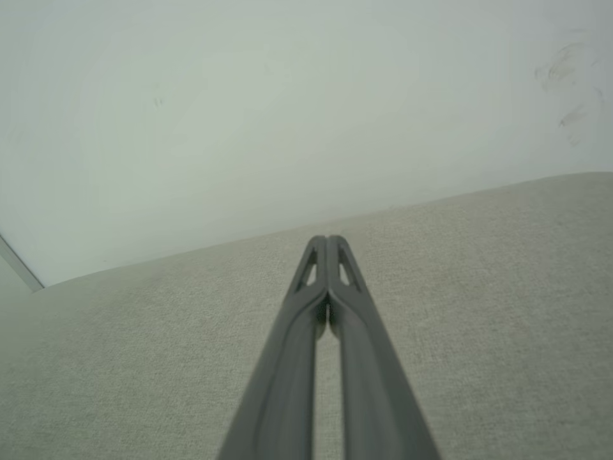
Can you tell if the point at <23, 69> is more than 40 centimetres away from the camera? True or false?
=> True
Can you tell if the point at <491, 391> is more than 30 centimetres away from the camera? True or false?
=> False
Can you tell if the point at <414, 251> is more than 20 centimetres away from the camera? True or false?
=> True
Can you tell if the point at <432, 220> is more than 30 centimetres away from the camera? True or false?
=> True
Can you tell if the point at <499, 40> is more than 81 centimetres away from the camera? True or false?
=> False
